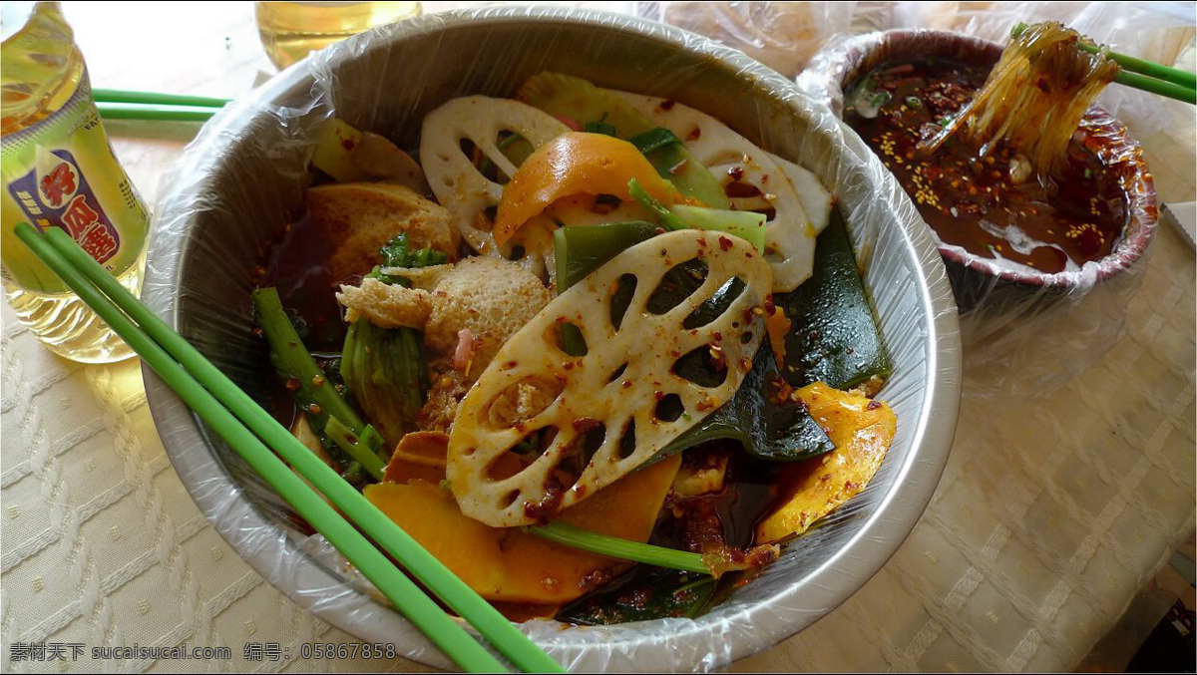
the bread-like gluten piece located at column 377, row 222–the orange pumpkin slice located at column 519, row 549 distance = 13 centimetres
the point at column 70, row 81–the leafy green vegetable located at column 389, row 356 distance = 13 centimetres
the point at column 713, row 174–the point at column 317, row 425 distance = 17 centimetres
distance from camera to the bread-like gluten piece located at column 377, row 222 = 34 centimetres
estimated depth of the leafy green vegetable located at column 389, row 356 = 31 centimetres
